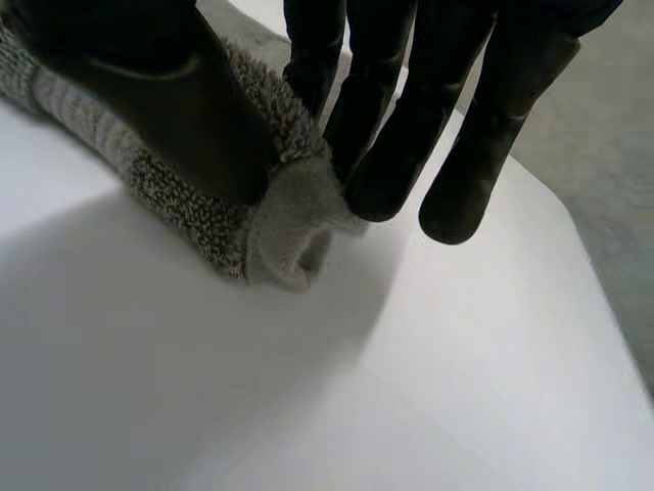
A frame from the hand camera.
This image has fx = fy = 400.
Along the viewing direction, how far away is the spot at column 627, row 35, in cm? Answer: Depth: 49.1cm.
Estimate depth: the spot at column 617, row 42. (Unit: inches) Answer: 19.6in.
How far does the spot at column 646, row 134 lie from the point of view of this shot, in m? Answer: It's 0.529m away.
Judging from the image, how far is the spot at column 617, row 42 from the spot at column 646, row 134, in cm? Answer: Straight line: 12.7cm.
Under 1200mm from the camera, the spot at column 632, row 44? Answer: Yes
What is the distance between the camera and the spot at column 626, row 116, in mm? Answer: 527mm, roughly.
